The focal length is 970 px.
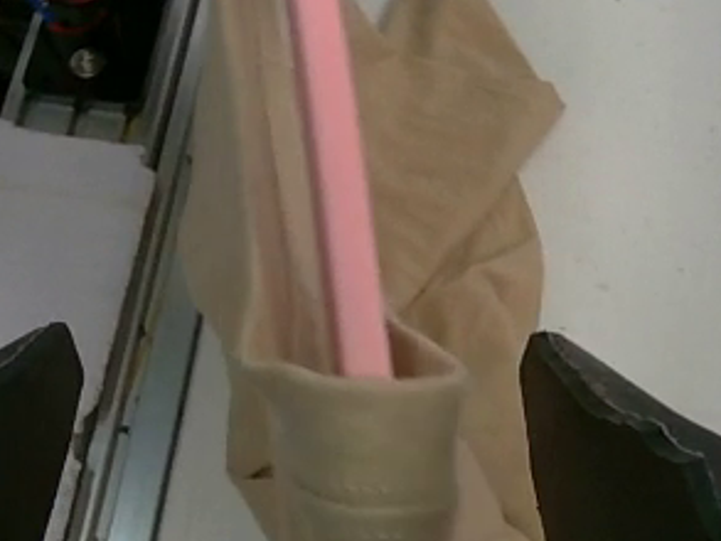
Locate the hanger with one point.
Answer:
[321,134]

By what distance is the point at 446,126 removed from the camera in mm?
533

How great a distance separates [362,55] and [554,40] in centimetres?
12.0

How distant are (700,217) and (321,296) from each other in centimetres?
44.7

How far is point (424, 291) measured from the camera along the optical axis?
1.604 feet

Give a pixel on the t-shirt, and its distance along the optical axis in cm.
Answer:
(367,483), 12.8 cm

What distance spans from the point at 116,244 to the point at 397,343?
1.290ft

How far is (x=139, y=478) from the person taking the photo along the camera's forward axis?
0.460 m

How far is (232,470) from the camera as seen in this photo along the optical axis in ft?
1.509

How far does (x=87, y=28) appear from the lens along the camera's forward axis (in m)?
0.549

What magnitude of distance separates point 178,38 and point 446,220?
19.8 centimetres

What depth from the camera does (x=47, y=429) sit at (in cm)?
13.6

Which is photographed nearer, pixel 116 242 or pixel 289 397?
pixel 289 397

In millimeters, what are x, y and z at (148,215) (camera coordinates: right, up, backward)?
(-114, 30, -518)

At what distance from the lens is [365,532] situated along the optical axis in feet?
0.423

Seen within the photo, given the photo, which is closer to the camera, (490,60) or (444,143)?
(444,143)

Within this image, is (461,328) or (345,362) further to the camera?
(461,328)

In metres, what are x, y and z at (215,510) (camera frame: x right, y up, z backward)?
(-0.069, -0.113, -0.455)

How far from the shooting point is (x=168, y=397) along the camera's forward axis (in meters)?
0.478
